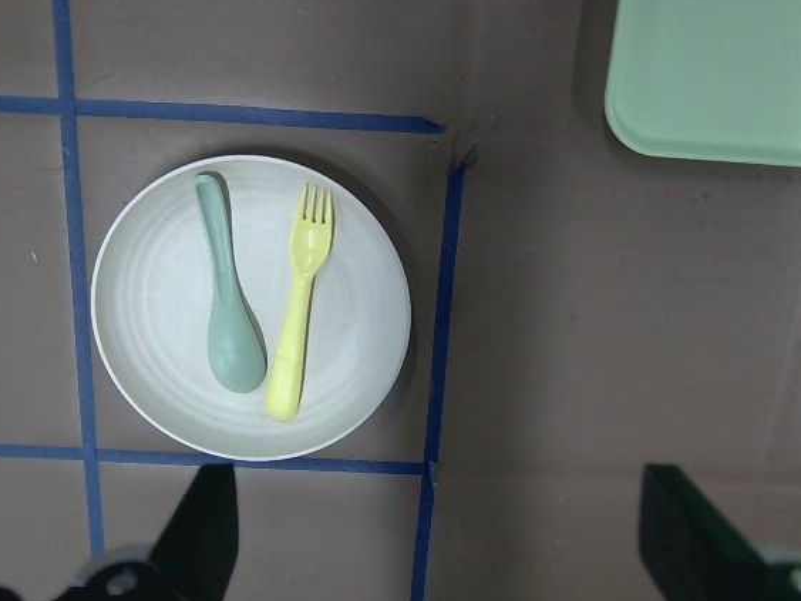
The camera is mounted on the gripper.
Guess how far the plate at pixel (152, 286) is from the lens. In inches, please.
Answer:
I'd estimate 17.1 in.
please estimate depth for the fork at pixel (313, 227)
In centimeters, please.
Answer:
The fork at pixel (313, 227) sits about 41.6 cm away.
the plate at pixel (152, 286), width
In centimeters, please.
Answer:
Somewhere near 20.2 cm.
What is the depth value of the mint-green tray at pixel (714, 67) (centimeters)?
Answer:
40.6 cm or so.
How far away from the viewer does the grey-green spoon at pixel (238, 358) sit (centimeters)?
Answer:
The grey-green spoon at pixel (238, 358) sits about 43.9 cm away.
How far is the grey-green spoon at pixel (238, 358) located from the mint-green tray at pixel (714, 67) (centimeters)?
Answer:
35.1 cm or so.
